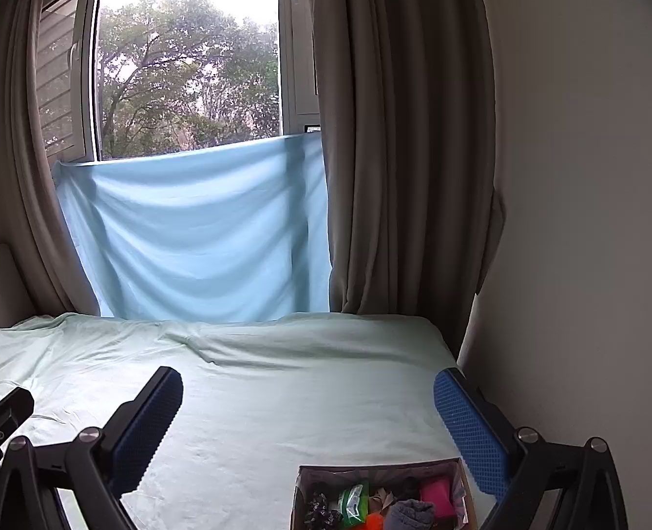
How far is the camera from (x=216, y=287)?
1201 mm

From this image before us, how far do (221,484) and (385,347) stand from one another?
59.5cm

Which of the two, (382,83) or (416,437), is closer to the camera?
(416,437)

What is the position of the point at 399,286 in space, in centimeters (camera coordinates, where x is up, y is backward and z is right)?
(-7.5, -104.9, 26.3)

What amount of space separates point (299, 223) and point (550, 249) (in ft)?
2.79

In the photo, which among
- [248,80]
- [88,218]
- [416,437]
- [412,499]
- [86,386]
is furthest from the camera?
[88,218]

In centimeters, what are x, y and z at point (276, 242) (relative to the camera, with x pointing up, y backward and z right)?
(8.9, -114.0, -18.9)

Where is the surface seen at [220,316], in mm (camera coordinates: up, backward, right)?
(-223, -1251, -465)

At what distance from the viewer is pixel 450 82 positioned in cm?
68.0

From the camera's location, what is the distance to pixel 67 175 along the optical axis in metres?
0.93

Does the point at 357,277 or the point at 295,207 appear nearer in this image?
the point at 357,277

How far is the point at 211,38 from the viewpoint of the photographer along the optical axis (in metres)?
0.84

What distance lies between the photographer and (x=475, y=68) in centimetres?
63.4

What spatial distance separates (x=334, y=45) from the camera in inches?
25.05

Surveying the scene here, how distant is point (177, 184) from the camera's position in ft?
3.34

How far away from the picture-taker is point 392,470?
45.2 cm

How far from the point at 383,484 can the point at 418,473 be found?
0.07 metres

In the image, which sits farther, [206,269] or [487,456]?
[206,269]

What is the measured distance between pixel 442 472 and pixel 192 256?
1133 mm

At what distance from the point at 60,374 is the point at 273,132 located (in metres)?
1.18

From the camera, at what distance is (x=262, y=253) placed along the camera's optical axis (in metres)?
1.15

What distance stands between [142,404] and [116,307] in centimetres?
151.5

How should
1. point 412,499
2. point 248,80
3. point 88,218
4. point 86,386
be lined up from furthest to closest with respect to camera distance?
1. point 88,218
2. point 248,80
3. point 86,386
4. point 412,499
